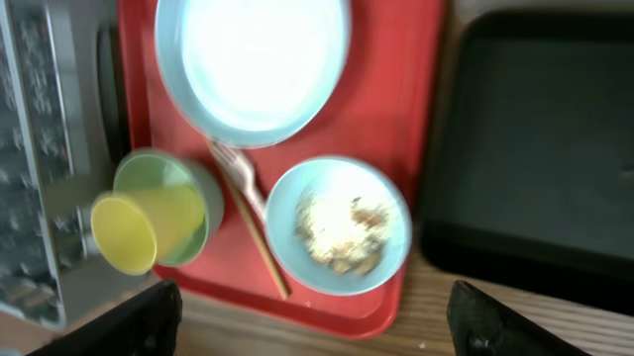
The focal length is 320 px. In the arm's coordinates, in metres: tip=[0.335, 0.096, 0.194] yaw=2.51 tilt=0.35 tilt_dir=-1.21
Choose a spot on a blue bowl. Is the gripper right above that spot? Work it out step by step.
Blue bowl: at (324, 173)
Going straight down, the gripper lands at: (377, 175)
Error right in the picture ≈ -0.048 m
Error up in the picture ≈ -0.007 m
Picture right, in the arm's axes = (cos(yaw), sin(yaw)) = (cos(2.51), sin(2.51)) = (-0.807, 0.590)
Picture up, in the arm's axes = (-sin(yaw), cos(yaw)) = (-0.590, -0.807)
Move = error right × picture right + error up × picture up = -0.048 × (-0.807, 0.590) + (-0.007) × (-0.590, -0.807) = (0.043, -0.023) m
Target = tip + move = (0.335, 0.096) + (0.043, -0.023) = (0.378, 0.073) m
Distance to move = √(0.043² + (-0.023)²) = 0.049 m
Lined up (within 0.02 m)? 0.049 ≥ 0.02, so no
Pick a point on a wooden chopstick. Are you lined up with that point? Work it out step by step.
Wooden chopstick: at (280, 283)
Going straight down, the gripper lands at: (377, 175)
Error right in the picture ≈ -0.101 m
Error up in the picture ≈ -0.138 m
Picture right, in the arm's axes = (cos(yaw), sin(yaw)) = (cos(2.51), sin(2.51)) = (-0.807, 0.590)
Picture up, in the arm's axes = (-sin(yaw), cos(yaw)) = (-0.590, -0.807)
Move = error right × picture right + error up × picture up = -0.101 × (-0.807, 0.590) + (-0.138) × (-0.590, -0.807) = (0.163, 0.052) m
Target = tip + move = (0.335, 0.096) + (0.163, 0.052) = (0.498, 0.148) m
Distance to move = √(0.163² + 0.052²) = 0.171 m
Lined up (within 0.02 m)? 0.171 ≥ 0.02, so no
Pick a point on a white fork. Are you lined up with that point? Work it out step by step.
White fork: at (230, 156)
Going straight down, the gripper lands at: (377, 175)
Error right in the picture ≈ -0.152 m
Error up in the picture ≈ -0.001 m
Picture right, in the arm's axes = (cos(yaw), sin(yaw)) = (cos(2.51), sin(2.51)) = (-0.807, 0.590)
Picture up, in the arm's axes = (-sin(yaw), cos(yaw)) = (-0.590, -0.807)
Move = error right × picture right + error up × picture up = -0.152 × (-0.807, 0.590) + (-0.001) × (-0.590, -0.807) = (0.123, -0.089) m
Target = tip + move = (0.335, 0.096) + (0.123, -0.089) = (0.458, 0.007) m
Distance to move = √(0.123² + (-0.089)²) = 0.152 m
Lined up (within 0.02 m)? 0.152 ≥ 0.02, so no
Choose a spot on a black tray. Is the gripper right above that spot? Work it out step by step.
Black tray: at (527, 192)
Going straight down, the gripper lands at: (377, 175)
Error right in the picture ≈ 0.114 m
Error up in the picture ≈ -0.013 m
Picture right, in the arm's axes = (cos(yaw), sin(yaw)) = (cos(2.51), sin(2.51)) = (-0.807, 0.590)
Picture up, in the arm's axes = (-sin(yaw), cos(yaw)) = (-0.590, -0.807)
Move = error right × picture right + error up × picture up = 0.114 × (-0.807, 0.590) + (-0.013) × (-0.590, -0.807) = (-0.084, 0.078) m
Target = tip + move = (0.335, 0.096) + (-0.084, 0.078) = (0.251, 0.174) m
Distance to move = √((-0.084)² + 0.078²) = 0.115 m
Lined up (within 0.02 m)? 0.115 ≥ 0.02, so no
